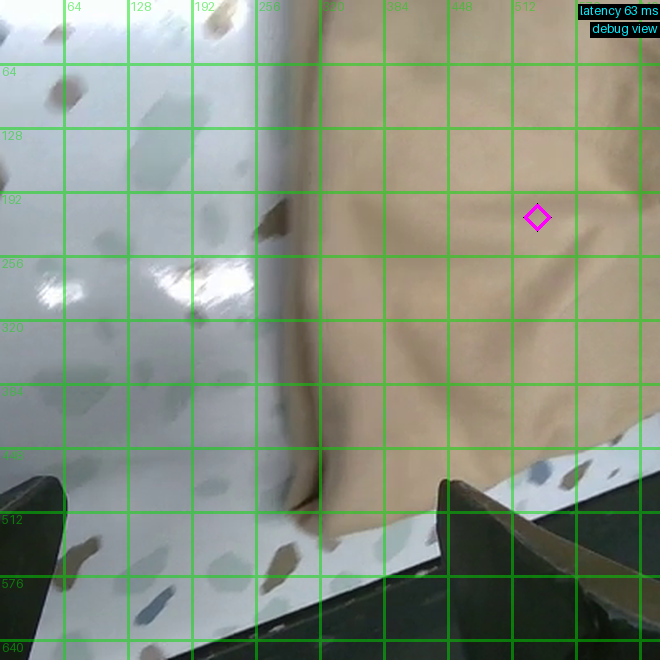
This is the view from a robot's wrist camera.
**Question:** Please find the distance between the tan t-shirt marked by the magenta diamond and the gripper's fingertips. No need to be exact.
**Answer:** 0.14 m

